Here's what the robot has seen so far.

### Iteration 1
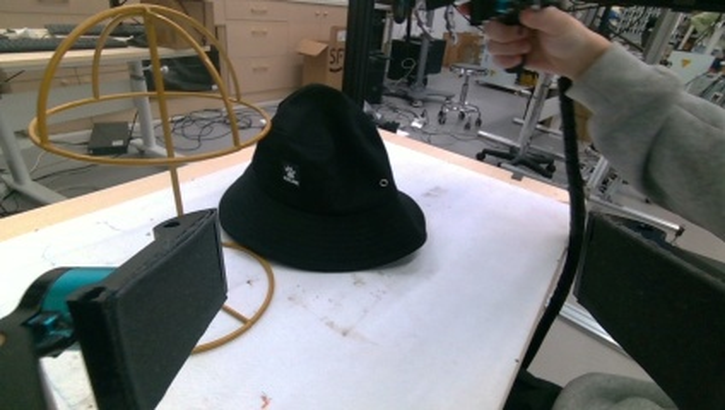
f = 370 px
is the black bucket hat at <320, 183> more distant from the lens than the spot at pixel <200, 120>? nope
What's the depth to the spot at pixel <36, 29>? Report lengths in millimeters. 1410
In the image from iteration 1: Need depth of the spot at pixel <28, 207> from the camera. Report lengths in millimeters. 1502
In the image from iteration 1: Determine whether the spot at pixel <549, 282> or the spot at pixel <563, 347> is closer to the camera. spot at pixel <549, 282>

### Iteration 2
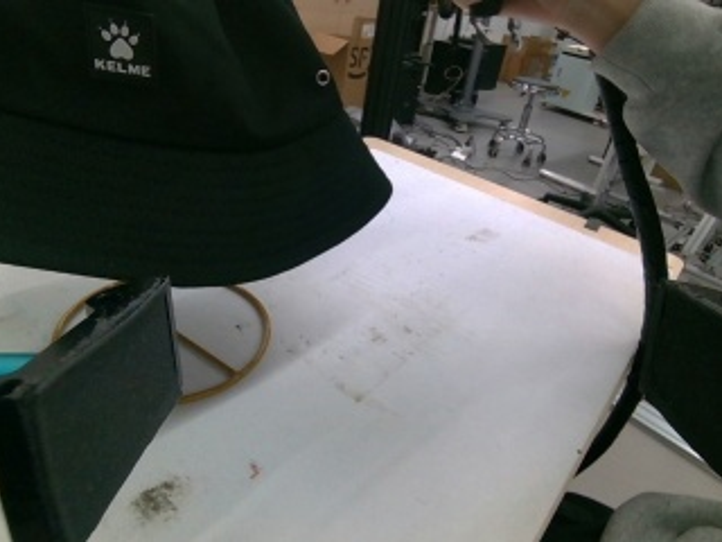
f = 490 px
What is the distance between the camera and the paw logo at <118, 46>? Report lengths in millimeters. 260
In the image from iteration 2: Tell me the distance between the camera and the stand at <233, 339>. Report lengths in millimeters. 396
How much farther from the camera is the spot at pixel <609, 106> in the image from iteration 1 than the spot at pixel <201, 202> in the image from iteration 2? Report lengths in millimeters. 156
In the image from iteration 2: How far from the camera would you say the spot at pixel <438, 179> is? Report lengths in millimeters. 822
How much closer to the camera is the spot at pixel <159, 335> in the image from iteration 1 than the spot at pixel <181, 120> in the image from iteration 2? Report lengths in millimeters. 213
